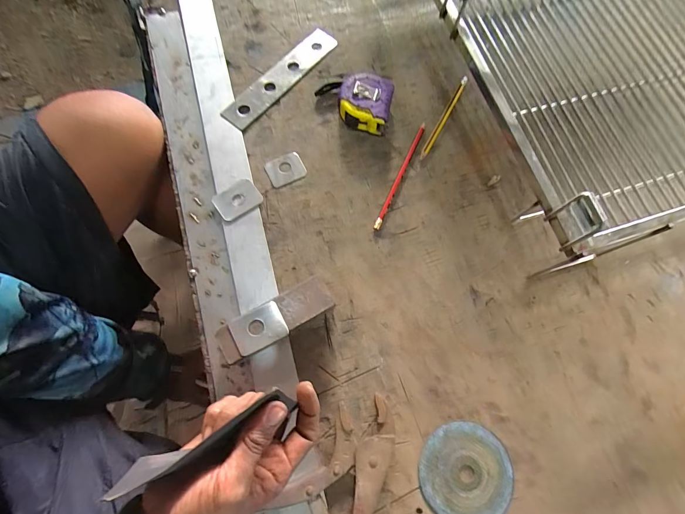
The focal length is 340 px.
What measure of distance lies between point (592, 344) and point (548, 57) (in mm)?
353

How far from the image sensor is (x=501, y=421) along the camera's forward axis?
14.42 inches

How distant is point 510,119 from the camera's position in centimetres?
35.2

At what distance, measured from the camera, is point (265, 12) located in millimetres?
517

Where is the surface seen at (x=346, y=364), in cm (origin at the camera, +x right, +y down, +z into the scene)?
(0.5, 11.8, 37.8)

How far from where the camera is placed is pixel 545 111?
14.90 inches

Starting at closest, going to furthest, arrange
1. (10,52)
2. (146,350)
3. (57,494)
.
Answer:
1. (57,494)
2. (146,350)
3. (10,52)

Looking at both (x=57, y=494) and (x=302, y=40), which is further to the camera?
(x=302, y=40)

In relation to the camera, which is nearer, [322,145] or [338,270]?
[338,270]

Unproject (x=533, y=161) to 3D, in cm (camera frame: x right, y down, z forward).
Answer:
(19.4, -9.8, 34.8)

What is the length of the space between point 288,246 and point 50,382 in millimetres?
288

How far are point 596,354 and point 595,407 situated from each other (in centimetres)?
5.9

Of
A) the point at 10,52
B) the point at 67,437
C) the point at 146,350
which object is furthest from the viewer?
the point at 10,52

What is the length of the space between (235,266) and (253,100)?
233mm

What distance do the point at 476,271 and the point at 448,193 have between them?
105mm

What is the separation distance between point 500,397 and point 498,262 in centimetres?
15.4

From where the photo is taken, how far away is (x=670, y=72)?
0.392 metres

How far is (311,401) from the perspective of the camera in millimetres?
290

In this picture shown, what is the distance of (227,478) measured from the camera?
239mm

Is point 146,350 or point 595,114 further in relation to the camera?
point 146,350

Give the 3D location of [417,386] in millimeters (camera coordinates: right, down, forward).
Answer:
(82, 142, 374)

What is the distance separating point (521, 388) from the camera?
0.375m

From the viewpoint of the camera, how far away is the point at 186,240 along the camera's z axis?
0.408 m
